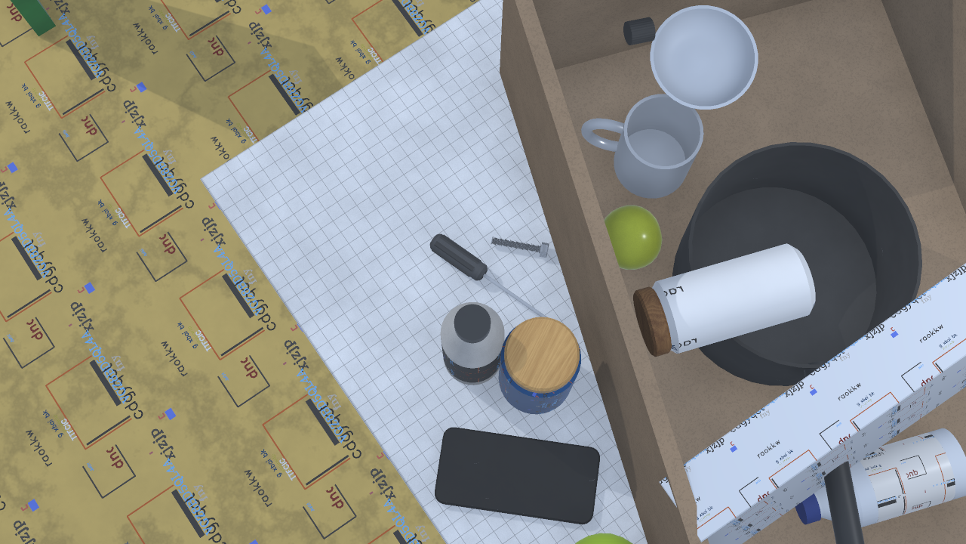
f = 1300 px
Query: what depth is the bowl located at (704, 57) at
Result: 1.19 m.
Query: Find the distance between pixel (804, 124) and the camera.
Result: 1.26 m.
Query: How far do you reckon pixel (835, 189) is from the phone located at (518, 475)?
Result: 0.39 m.
